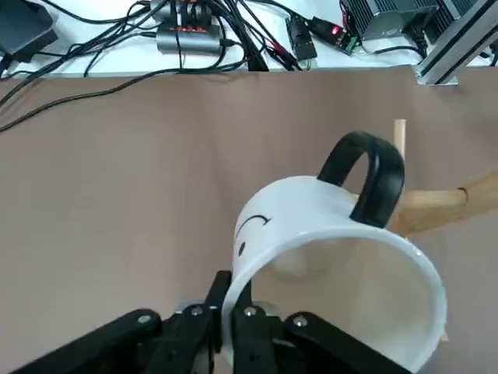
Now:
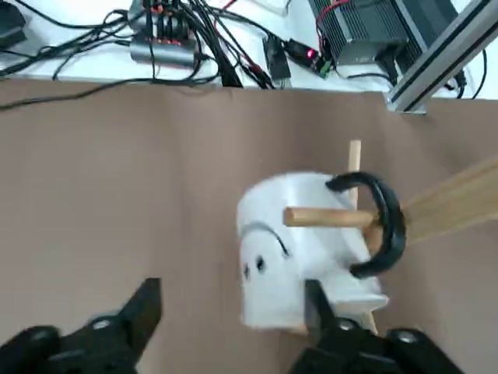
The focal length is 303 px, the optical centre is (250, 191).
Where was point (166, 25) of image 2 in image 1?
[190, 13]
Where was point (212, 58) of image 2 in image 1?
[238, 43]
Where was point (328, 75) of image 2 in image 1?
[354, 51]
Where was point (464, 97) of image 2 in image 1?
[496, 64]
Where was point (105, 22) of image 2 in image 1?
[129, 14]
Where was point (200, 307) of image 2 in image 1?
hidden
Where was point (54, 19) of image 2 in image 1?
[80, 15]
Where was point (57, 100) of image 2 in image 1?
[91, 97]
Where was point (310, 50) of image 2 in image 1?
[334, 27]
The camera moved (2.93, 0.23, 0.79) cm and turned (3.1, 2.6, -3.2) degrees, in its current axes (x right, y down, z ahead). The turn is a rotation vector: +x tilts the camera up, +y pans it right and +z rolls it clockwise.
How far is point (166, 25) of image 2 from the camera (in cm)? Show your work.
In image 1: (190, 13)
Lens distortion: small
With the camera's turn undone = (190, 13) rotated by (-3.1, -2.6, 3.2) degrees = (187, 30)
Shift in x = 187 − 166 = 21 px
Pixels from centre = 187 − 250 = -63 px
Depth = (focal length × move right − pixels from centre × move ahead) / shift = (303 × 2.93 − (-63) × 0.79) / 21 = (887.79 − (-49.77)) / 21 = 937.56 / 21 = 44.6 cm
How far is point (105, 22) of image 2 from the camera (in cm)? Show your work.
In image 1: (129, 14)
Lens distortion: small
With the camera's turn undone = (129, 14) rotated by (-3.1, -2.6, 3.2) degrees = (126, 26)
Shift in x = 126 − 105 = 21 px
Pixels from centre = 126 − 250 = -124 px
Depth = (focal length × move right − pixels from centre × move ahead) / shift = (303 × 2.93 − (-124) × 0.79) / 21 = (887.79 − (-97.96)) / 21 = 985.75 / 21 = 46.9 cm
